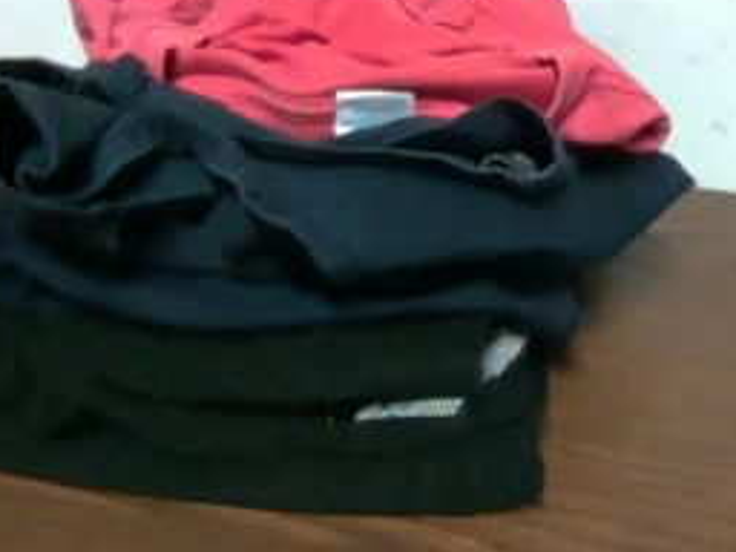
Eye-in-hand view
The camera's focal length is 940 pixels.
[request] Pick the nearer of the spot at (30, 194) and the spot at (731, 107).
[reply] spot at (30, 194)
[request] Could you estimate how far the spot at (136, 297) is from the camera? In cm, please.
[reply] 36.7
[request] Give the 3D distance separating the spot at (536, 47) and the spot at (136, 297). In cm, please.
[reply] 19.7
